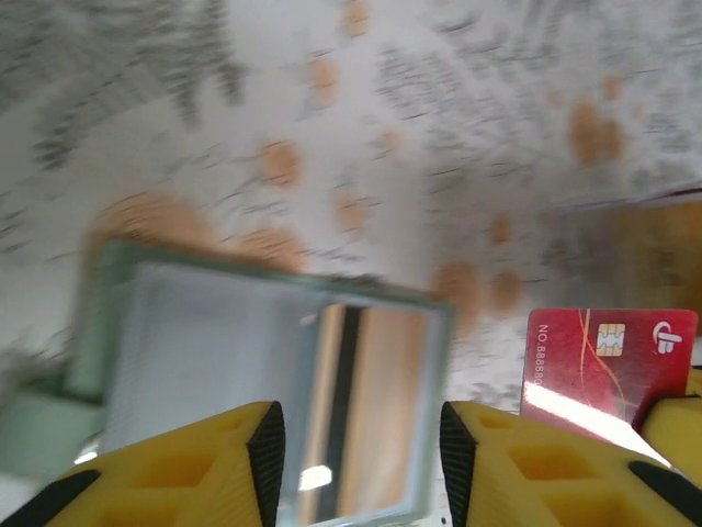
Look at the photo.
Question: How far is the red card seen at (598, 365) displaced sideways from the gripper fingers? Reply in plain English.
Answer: The side-to-side move that centers the gripper on the red card seen at (598, 365) is 7.7 centimeters right.

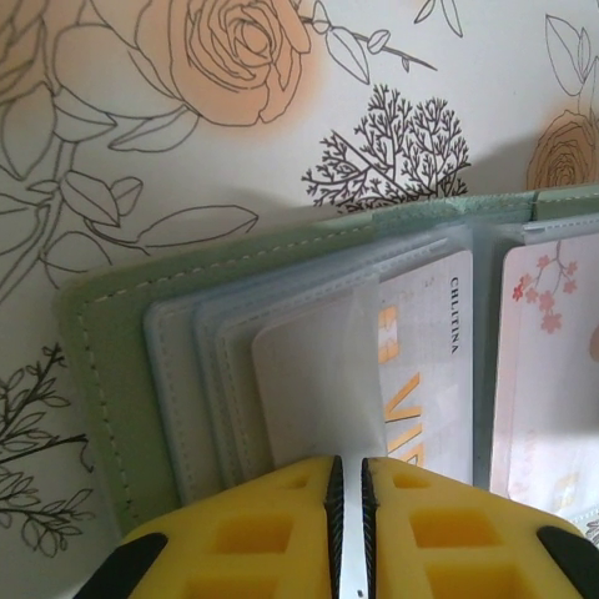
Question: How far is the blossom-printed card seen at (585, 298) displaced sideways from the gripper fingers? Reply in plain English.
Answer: The side-to-side move that centers the gripper on the blossom-printed card seen at (585, 298) is 5.8 centimeters right.

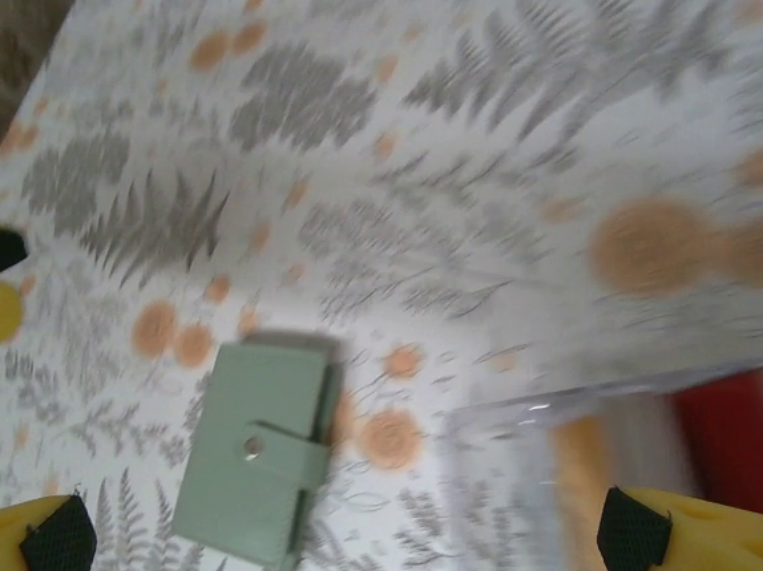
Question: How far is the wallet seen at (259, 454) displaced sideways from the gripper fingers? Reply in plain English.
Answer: The side-to-side move that centers the gripper on the wallet seen at (259, 454) is 4.0 centimeters left.

